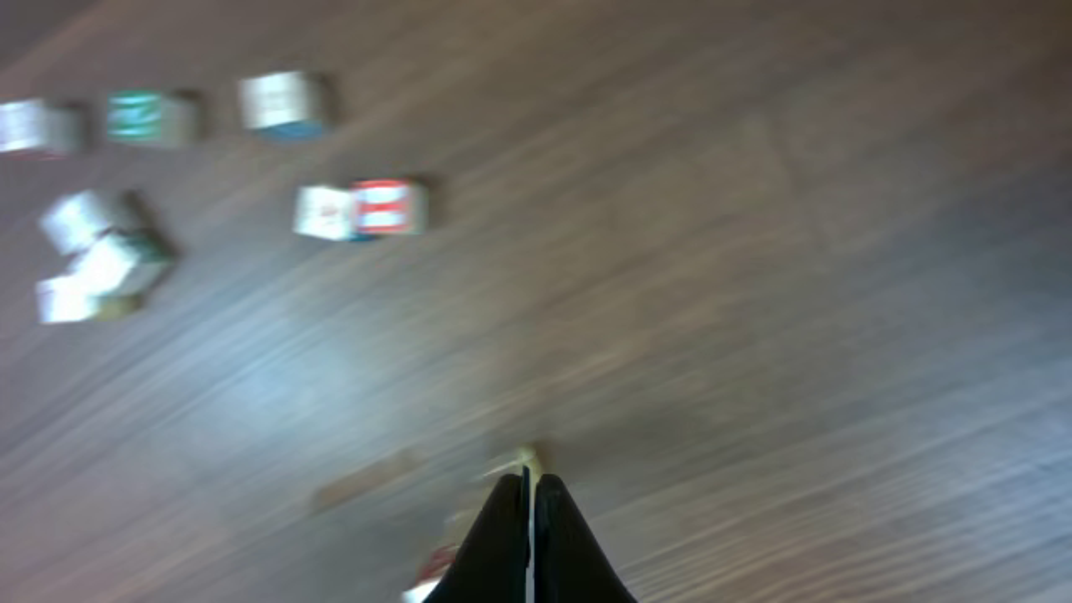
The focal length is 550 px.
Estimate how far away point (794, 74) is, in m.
0.32
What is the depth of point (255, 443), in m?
0.38
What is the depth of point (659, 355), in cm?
33.8
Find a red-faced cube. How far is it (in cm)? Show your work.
Location: (392, 200)
Opposite edges: (357, 206), (426, 206)
Apparent size = 426 - 357 = 69 px
Actual size ≈ 4.1 cm
Distance from the camera = focal length · actual size / apparent size = 550 · 4.1 / 69 = 32.7 cm
